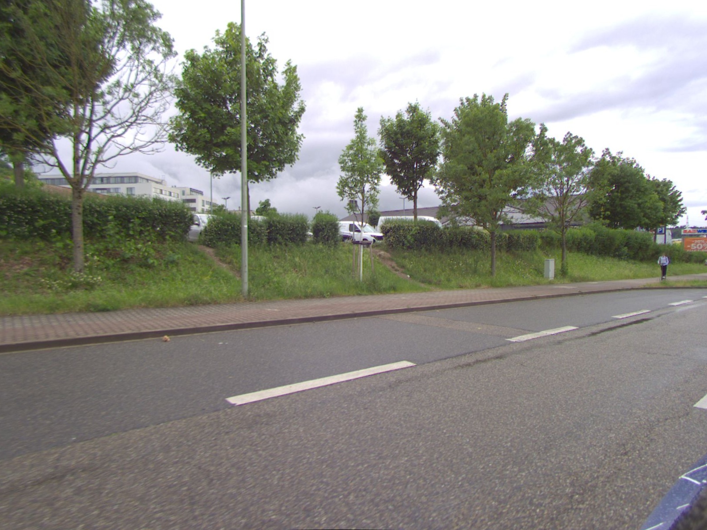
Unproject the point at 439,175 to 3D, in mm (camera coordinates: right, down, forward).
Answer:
(4162, -4186, 21246)

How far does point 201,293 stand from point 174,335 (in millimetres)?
3857

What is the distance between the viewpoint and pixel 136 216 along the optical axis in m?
14.0

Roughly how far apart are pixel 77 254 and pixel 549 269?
24.0 meters

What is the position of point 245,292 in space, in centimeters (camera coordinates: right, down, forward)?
(-303, 74, 1221)

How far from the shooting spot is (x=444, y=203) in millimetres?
21641

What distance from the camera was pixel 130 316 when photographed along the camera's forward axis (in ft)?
30.6

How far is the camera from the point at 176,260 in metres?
13.9

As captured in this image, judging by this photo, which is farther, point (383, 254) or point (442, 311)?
point (383, 254)

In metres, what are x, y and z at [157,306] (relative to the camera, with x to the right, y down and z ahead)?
(-4.72, 0.97, 10.44)

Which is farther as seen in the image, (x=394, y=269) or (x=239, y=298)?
(x=394, y=269)

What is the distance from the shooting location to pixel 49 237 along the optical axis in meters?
12.5

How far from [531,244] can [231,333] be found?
28.8 m

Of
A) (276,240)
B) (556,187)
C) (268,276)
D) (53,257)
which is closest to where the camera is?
(53,257)

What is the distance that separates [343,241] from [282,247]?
4781 millimetres

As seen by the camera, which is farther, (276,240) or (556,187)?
(556,187)

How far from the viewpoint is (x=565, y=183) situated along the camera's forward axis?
26746 millimetres

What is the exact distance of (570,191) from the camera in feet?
103

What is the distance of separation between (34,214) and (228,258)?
575 centimetres

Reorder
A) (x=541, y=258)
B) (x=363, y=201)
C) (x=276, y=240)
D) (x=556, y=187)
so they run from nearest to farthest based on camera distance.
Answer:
(x=363, y=201) < (x=276, y=240) < (x=556, y=187) < (x=541, y=258)

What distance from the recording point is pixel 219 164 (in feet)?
57.0

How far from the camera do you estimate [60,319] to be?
8572mm

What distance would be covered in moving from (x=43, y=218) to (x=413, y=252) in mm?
15910
